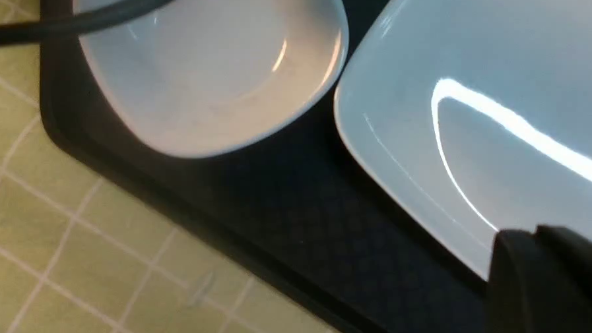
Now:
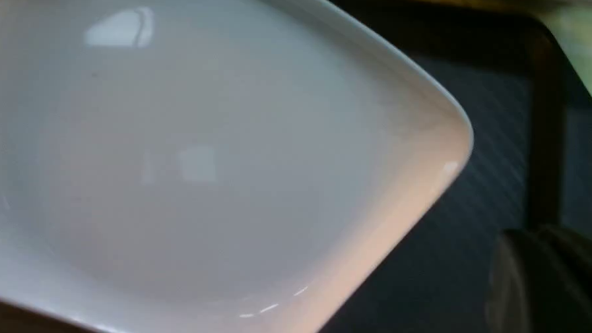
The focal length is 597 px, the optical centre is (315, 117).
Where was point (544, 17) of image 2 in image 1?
out of view
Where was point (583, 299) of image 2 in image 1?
on the gripper
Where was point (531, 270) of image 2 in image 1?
on the gripper
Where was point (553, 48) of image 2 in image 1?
out of view
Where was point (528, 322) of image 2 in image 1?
on the gripper
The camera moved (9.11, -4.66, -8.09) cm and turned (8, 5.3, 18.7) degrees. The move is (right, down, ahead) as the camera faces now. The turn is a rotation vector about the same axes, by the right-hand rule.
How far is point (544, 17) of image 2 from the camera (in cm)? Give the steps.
Same point in image 1: out of view, so can't triangulate
Depth ≈ 43.1 cm
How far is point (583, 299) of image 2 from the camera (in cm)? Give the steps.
Same point in image 1: it moves with the camera, so can't triangulate
Depth ≈ 8.9 cm
